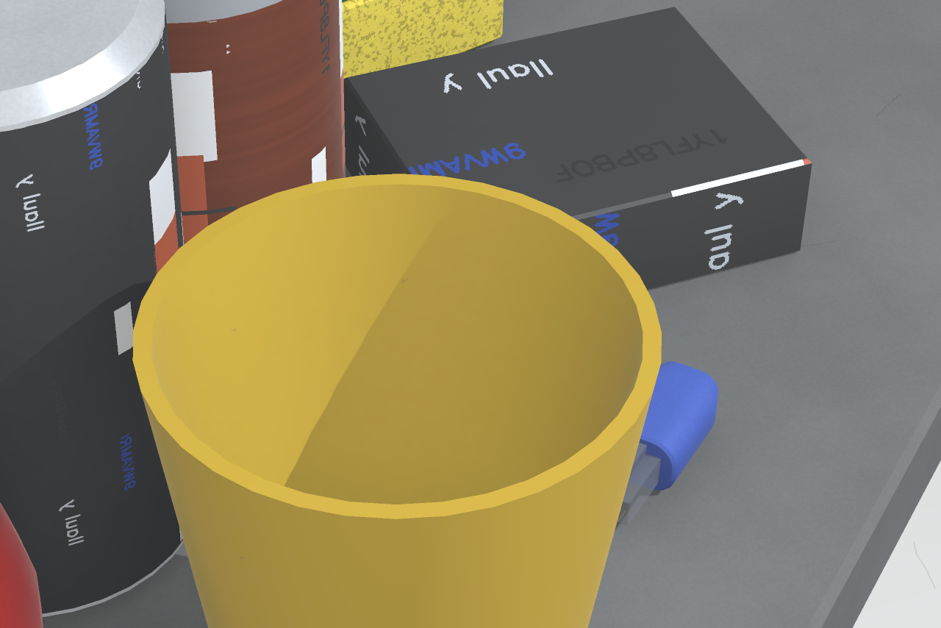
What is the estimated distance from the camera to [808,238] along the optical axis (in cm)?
54.8

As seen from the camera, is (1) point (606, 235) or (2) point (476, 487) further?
(1) point (606, 235)

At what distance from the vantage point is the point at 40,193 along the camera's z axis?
1.265 feet

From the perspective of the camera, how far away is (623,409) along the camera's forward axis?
361mm

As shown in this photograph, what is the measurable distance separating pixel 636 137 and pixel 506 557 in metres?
0.196

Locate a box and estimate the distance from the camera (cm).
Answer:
(599, 140), 53.1 cm

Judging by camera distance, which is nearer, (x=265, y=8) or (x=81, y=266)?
(x=81, y=266)

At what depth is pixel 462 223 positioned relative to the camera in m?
0.406

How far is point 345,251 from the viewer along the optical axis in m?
0.409

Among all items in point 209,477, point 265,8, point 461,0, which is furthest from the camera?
point 461,0

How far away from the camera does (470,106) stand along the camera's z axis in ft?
1.773

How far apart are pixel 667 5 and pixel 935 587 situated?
2.804ft

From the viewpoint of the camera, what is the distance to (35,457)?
1.381 feet

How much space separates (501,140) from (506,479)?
0.123 metres

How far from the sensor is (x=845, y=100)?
0.592 m

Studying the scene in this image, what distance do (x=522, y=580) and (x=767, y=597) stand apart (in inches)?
4.37

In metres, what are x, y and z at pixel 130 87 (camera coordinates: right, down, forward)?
(-0.056, -0.038, 0.388)

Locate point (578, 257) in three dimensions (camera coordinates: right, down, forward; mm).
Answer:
(18, -10, 396)
